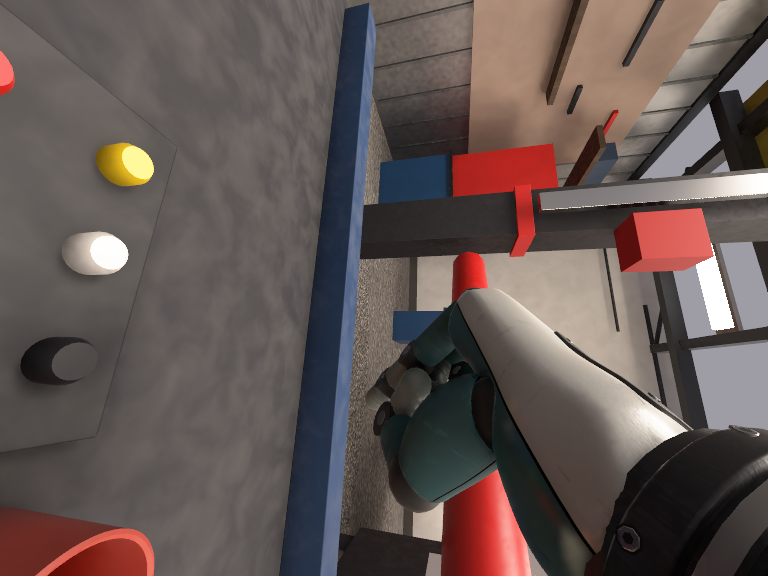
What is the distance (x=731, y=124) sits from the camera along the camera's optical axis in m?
3.643

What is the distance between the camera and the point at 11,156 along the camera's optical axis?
154 millimetres

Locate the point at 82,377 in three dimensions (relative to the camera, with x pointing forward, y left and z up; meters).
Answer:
(0.166, 0.168, -0.050)

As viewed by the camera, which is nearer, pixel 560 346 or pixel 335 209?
pixel 560 346

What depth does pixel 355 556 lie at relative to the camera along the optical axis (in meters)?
1.178

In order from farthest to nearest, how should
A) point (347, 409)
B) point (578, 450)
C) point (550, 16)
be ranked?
point (550, 16) → point (347, 409) → point (578, 450)

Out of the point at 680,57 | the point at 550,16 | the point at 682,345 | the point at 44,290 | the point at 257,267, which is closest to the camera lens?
the point at 44,290

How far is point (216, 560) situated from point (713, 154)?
6.187 meters

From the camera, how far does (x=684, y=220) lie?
1269mm

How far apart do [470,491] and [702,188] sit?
167.6 cm

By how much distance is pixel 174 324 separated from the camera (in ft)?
0.844

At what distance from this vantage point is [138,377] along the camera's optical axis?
22.8 centimetres

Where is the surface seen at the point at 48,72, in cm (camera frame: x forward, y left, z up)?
(16.8, 19.0, 12.2)

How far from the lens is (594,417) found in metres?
0.064

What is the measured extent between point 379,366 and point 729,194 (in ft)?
11.821

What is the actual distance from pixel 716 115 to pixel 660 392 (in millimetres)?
4230

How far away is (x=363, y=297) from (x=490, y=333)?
3.440 m

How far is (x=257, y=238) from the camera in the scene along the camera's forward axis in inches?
14.43

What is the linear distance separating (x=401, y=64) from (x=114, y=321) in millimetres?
4443

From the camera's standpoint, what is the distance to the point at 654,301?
5637mm

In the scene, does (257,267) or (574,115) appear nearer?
(257,267)

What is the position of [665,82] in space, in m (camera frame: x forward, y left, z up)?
(3.737, -3.530, 2.577)

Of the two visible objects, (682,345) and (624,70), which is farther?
(682,345)
